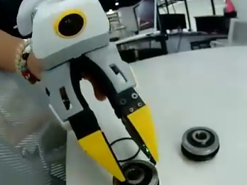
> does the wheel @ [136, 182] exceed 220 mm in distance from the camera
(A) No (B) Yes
A
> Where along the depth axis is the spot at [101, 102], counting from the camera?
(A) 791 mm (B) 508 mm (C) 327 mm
C
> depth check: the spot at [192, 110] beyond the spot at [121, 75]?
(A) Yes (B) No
A
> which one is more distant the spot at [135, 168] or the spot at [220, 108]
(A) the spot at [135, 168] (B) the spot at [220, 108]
B
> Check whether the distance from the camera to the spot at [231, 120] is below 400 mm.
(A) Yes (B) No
A
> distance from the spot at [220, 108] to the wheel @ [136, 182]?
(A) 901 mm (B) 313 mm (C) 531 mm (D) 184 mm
D
